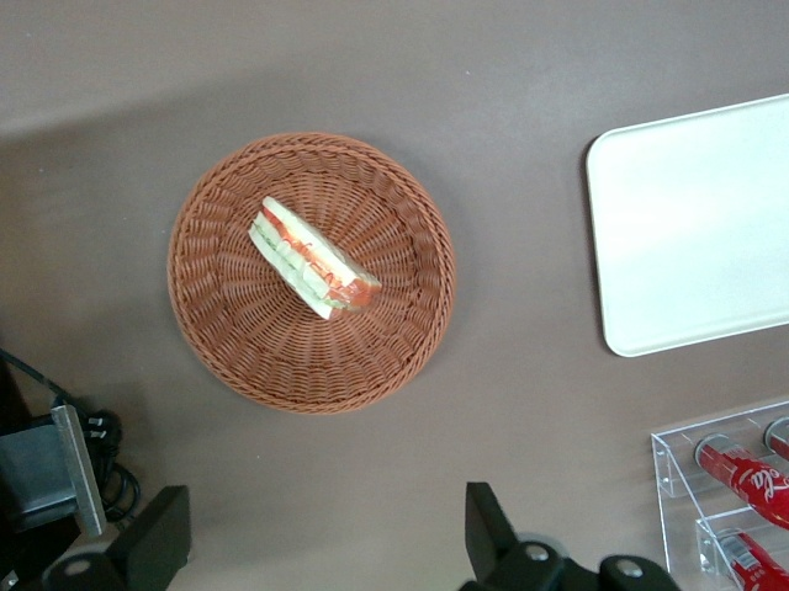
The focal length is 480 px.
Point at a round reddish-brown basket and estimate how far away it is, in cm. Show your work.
Location: (210, 320)
Opposite edges: (168, 273), (454, 273)
Size in pixels = 454 - 168 = 286 px
True size ≈ 28.9 cm
Distance from the camera = focal length * true size / size in pixels = 480 * 28.9 / 286 = 48.5 cm
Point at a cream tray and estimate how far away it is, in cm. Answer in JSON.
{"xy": [689, 235], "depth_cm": 55.4}
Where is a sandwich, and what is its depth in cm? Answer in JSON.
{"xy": [313, 259], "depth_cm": 43.7}
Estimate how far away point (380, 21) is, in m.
0.492
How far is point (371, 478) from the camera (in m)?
0.603
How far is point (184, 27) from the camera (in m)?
0.484
